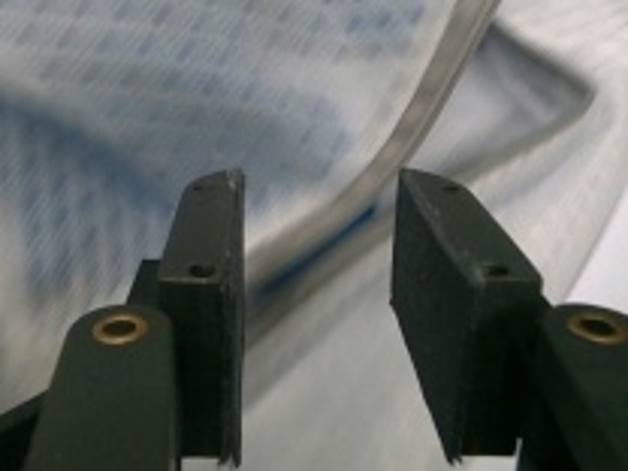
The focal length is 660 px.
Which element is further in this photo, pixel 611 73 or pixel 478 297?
pixel 611 73

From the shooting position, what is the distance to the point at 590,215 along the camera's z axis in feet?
0.56

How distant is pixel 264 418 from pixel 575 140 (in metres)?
0.11

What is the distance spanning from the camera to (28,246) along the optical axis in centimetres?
14.0

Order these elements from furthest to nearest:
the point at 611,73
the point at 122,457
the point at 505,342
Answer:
the point at 611,73 > the point at 505,342 > the point at 122,457

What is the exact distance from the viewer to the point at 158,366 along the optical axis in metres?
0.06

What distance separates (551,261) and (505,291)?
9.8cm

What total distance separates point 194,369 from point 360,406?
0.237 ft

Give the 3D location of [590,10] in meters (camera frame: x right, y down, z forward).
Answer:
(0.087, -0.071, 0.210)

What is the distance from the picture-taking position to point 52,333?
0.13 metres

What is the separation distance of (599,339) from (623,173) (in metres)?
0.12

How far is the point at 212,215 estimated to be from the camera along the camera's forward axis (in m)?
0.09

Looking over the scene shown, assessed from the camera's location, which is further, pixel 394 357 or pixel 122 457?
pixel 394 357

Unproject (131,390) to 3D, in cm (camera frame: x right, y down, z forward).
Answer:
(-1.7, 1.4, 6.0)

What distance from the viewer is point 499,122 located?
185 millimetres

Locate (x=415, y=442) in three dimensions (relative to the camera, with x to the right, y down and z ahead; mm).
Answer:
(20, 42, 140)

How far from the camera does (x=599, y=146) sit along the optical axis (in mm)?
181

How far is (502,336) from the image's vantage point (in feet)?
0.24

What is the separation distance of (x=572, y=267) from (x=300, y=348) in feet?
0.23

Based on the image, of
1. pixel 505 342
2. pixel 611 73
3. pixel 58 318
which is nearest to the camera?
pixel 505 342

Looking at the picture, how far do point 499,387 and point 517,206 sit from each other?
103 mm

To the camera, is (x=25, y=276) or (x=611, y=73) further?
(x=611, y=73)

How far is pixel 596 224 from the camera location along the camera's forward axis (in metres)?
0.17
